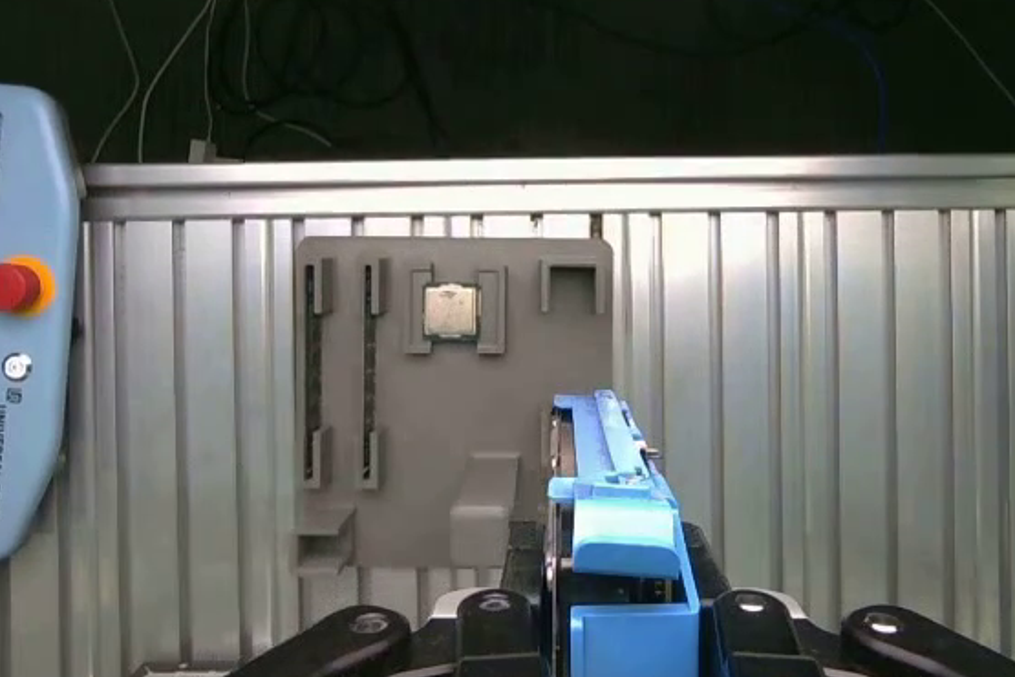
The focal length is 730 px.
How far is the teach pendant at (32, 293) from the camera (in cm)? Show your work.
Actual size: about 27.0 cm
Opposite edges: (32, 88), (32, 522)
Apparent size = 522 - 88 = 434 px
Depth = focal length * actual size / apparent size = 730 * 27.0 / 434 = 45.4 cm
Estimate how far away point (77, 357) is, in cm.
47.4
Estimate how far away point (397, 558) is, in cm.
47.4
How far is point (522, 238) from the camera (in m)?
0.48
